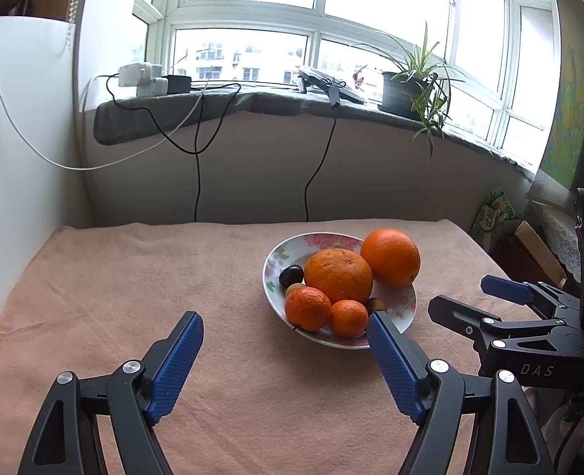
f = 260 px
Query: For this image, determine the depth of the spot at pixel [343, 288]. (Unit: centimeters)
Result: 23.6
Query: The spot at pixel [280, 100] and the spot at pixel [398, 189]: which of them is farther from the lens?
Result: spot at pixel [398, 189]
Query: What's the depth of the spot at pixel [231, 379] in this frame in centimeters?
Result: 19.3
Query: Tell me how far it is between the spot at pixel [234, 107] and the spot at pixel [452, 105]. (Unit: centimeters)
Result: 162.9
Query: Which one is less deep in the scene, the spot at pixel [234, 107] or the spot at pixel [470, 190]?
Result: spot at pixel [234, 107]
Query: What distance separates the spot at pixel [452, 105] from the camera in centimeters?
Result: 130.7
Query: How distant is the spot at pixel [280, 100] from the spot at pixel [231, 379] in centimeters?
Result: 45.7
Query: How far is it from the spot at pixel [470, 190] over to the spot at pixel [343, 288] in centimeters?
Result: 74.2
